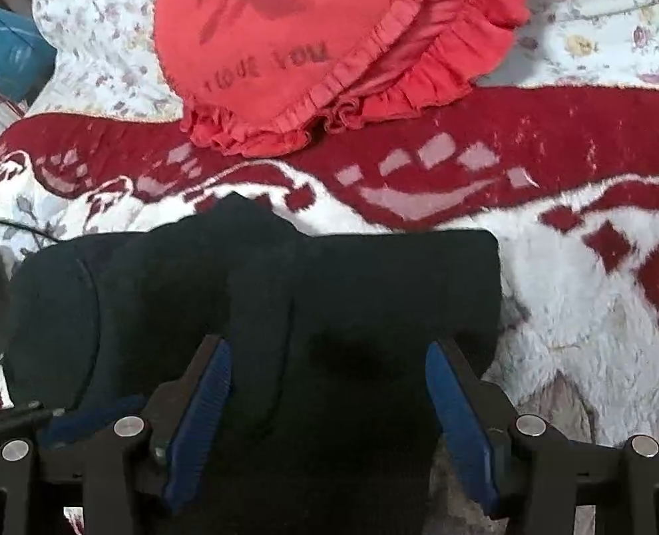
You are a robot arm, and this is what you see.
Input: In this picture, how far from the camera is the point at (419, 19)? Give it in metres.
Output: 0.245 metres
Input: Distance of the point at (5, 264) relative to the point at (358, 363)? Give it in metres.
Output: 0.533 metres
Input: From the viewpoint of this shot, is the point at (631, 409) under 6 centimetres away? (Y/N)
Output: N
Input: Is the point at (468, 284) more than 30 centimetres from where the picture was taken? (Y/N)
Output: N
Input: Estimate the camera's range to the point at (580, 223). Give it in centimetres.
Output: 16.7 centimetres
